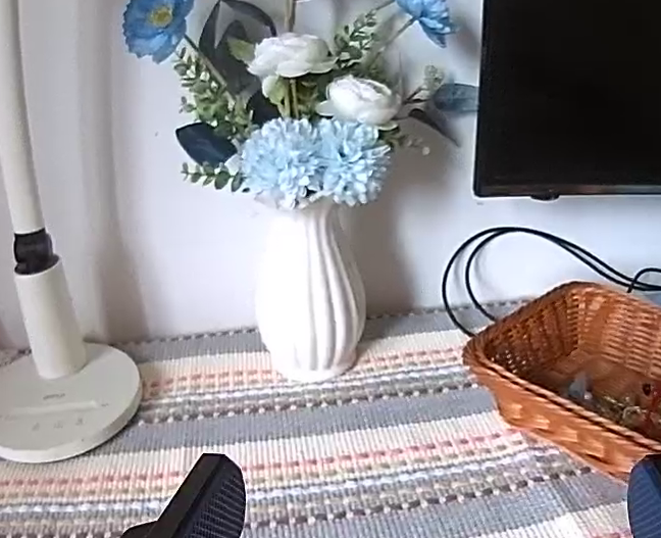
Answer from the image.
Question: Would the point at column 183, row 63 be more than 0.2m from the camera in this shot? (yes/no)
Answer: yes

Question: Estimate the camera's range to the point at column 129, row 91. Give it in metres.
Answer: approximately 0.533m

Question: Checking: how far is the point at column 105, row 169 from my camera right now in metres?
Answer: approximately 0.559m

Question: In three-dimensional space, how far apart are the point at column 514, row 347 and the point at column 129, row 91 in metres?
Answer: approximately 0.402m

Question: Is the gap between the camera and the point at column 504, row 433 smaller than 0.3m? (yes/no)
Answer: no

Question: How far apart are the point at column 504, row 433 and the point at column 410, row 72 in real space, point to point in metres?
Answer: approximately 0.324m

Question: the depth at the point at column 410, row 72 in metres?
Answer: approximately 0.551m

